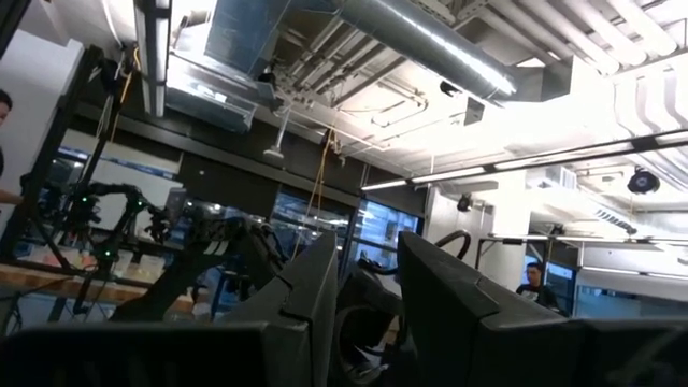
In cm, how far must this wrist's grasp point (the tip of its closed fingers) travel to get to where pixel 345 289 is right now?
25.8

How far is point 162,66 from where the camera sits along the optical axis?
10.679 ft

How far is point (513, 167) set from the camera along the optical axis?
3.520 metres

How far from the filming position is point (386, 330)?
34.0 centimetres

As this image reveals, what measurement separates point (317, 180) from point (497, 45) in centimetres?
315.7

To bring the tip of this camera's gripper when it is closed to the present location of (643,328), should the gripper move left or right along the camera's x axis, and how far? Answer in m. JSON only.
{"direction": "right", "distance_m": 0.021}

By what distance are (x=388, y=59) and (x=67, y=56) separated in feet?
9.575

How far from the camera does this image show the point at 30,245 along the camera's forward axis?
172.7 cm

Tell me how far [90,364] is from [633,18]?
2.824 m

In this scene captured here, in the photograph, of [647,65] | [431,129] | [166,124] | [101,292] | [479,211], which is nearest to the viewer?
[101,292]

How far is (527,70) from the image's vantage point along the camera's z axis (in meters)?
2.580

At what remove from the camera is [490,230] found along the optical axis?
5.084 m

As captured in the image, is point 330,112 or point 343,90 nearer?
point 343,90

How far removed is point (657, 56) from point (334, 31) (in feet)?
7.441

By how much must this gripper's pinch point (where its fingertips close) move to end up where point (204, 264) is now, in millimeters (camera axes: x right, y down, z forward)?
(-237, 103, 469)

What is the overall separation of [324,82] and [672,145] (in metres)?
2.956

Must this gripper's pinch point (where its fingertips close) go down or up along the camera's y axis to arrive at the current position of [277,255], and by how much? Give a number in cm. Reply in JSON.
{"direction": "down", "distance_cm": 6.7}

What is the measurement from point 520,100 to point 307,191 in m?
3.222

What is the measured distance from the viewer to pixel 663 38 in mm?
2077

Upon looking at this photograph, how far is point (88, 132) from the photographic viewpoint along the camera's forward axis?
12.051 feet

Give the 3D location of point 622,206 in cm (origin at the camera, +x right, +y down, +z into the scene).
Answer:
(364.0, 20.2, 447.3)

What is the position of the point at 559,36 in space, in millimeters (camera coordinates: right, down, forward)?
(1421, -1012, 2255)

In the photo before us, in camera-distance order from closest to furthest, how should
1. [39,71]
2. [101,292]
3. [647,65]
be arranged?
[101,292] → [647,65] → [39,71]

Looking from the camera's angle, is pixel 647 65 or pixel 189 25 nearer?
pixel 647 65

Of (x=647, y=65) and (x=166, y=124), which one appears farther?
(x=166, y=124)

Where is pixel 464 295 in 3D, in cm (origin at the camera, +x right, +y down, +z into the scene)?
(2.4, 2.0, 6.7)

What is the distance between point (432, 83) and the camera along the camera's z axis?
129.81 inches
